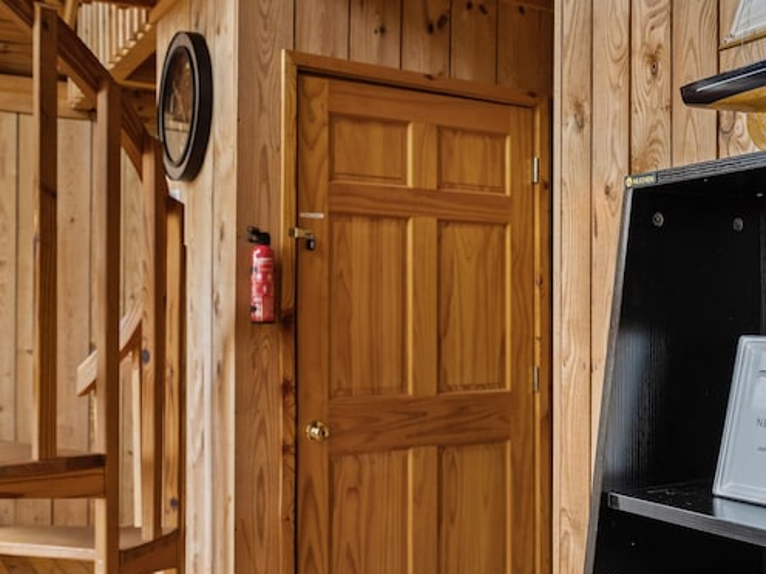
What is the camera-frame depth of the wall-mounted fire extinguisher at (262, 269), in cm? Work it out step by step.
Edge pixels: (259, 228), (262, 323)
True span across the view: about 29.3 cm
Apparent span = sqrt((262 - 259)^2 + (323 - 228)^2) = 95 px
Focal length: about 920 px
Depth = focal length * true span / apparent span = 920 * 29.3 / 95 = 283.7 cm
